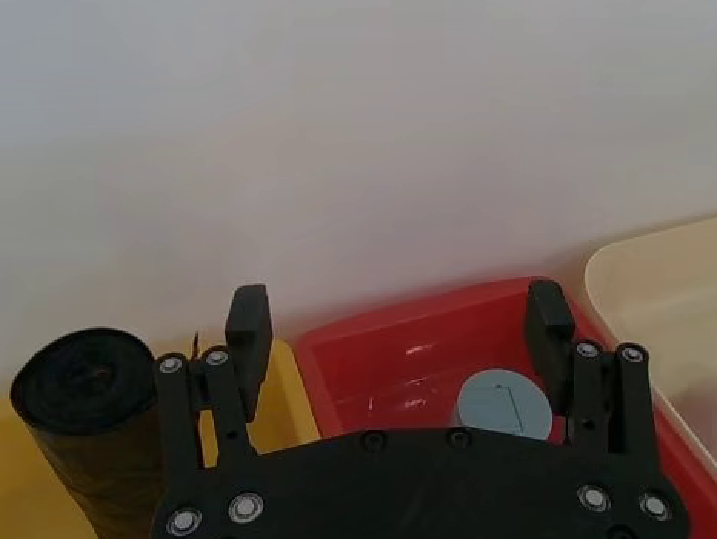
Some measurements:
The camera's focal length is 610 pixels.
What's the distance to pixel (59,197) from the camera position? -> 27.9 cm.
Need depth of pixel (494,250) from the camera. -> 41.1 cm.
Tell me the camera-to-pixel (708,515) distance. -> 29.7 cm.
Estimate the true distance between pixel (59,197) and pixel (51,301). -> 5.8 cm.
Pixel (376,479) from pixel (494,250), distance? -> 32.0 cm.
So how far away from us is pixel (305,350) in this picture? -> 36.6 cm.
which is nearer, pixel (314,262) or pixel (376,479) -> Pixel (376,479).
